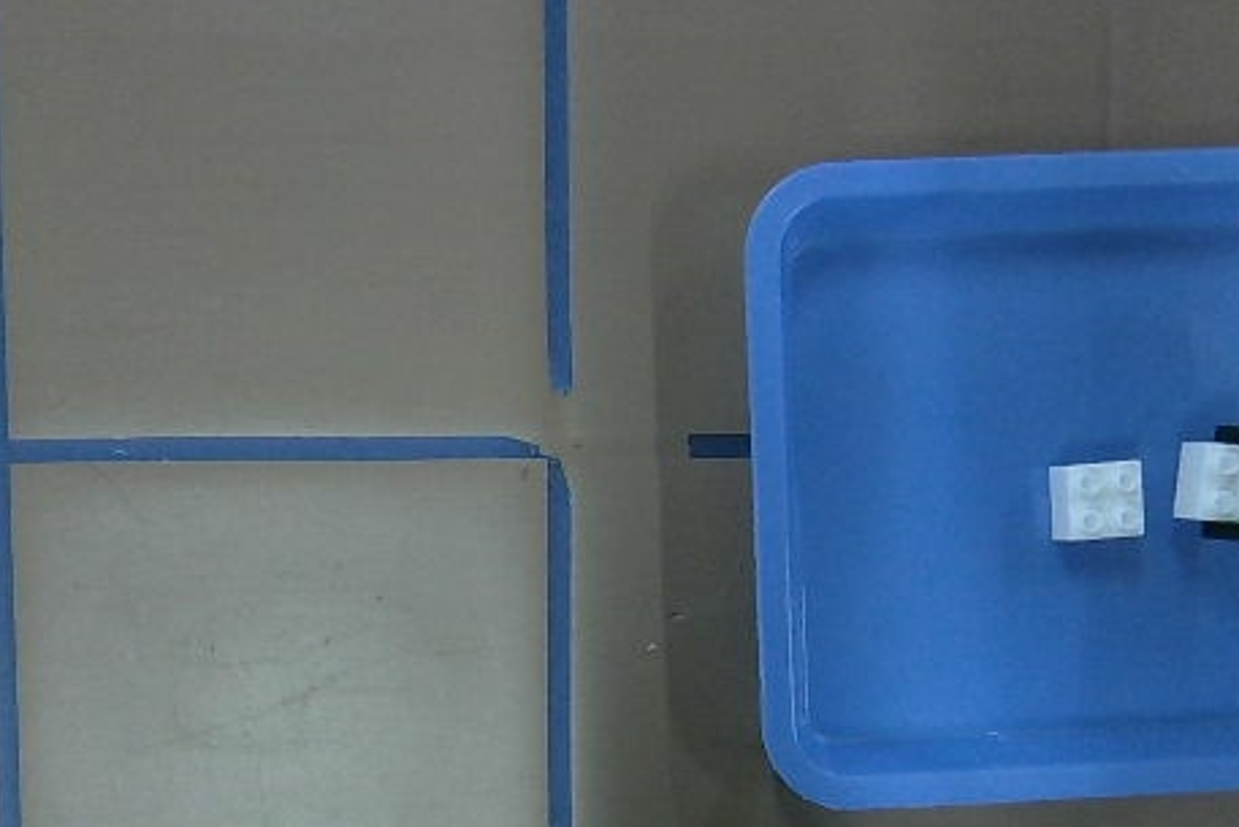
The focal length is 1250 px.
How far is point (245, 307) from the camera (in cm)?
53.6
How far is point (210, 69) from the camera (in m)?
0.529
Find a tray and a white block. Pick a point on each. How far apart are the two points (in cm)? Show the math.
Tray: at (977, 324), depth ≈ 54.2 cm
White block: at (1096, 500), depth ≈ 52.8 cm
Difference across the image ≈ 9.0 cm
Depth difference = 54.2 - 52.8 = 1.4 cm
Distance = sqrt(difference across the image^2 + depth difference^2) = sqrt(9.0^2 + 1.4^2) = 9.1 cm
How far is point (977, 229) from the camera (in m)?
0.537
